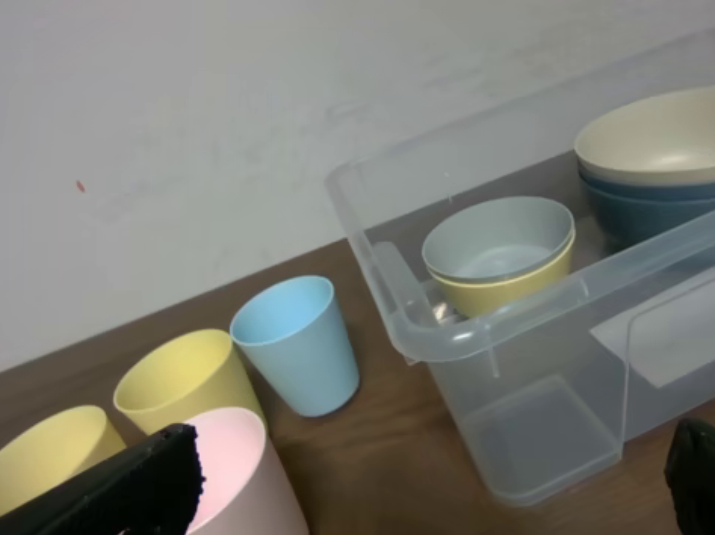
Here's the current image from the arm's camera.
**Question:** With y measured downward from the top of the image, whose center has the higher y number, the yellow cup at x=167, y=378 or the pink cup at x=250, y=513?
a. the yellow cup
b. the pink cup
**Answer:** b. the pink cup

**Question:** To bring the pink cup at x=250, y=513 within the gripper's grasp, should the gripper travel toward the camera image's left side?
a. no
b. yes
**Answer:** b. yes

**Question:** If the frame stays fixed, which way must the picture move to put the pink cup at x=250, y=513 in the centre, right or left?
a. left
b. right
**Answer:** b. right

**Question:** If the photo were a map with north at the top, would the yellow cup at x=167, y=378 be south of the pink cup at x=250, y=513?
a. yes
b. no
**Answer:** b. no

